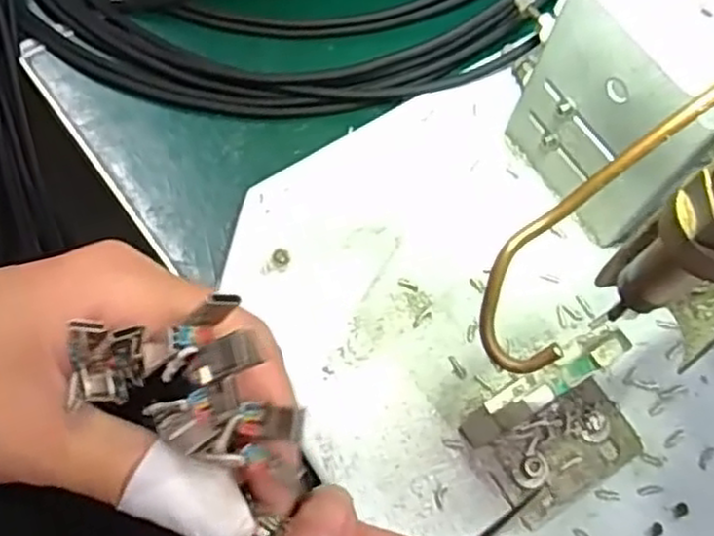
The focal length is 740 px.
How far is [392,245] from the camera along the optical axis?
0.275m

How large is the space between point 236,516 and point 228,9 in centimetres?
22.8

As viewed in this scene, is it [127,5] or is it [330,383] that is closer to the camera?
[330,383]

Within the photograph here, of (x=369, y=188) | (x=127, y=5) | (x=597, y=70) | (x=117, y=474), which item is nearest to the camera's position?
(x=117, y=474)

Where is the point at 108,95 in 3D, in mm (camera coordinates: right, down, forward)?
(-103, -72, 308)

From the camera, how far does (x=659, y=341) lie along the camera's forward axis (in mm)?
269

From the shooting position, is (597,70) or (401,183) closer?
(597,70)

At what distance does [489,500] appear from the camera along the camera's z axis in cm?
24.4

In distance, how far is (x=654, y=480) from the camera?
25.0cm

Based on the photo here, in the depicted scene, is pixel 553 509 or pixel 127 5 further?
pixel 127 5

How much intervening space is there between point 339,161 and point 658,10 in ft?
0.405

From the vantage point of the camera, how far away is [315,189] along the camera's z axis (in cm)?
28.1

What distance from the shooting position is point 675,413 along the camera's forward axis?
0.850 ft

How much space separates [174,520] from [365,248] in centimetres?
12.9

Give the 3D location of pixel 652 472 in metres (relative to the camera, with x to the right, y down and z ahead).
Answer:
(0.100, 0.069, 0.251)

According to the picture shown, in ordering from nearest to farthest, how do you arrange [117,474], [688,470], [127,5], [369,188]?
[117,474]
[688,470]
[369,188]
[127,5]

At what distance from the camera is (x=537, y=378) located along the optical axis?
0.216 m

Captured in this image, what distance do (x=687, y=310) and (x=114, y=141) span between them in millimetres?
223

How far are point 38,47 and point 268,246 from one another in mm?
139

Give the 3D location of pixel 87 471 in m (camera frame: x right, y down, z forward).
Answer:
(-0.063, 0.047, 0.173)

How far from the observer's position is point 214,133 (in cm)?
30.2

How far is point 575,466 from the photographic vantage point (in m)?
0.248
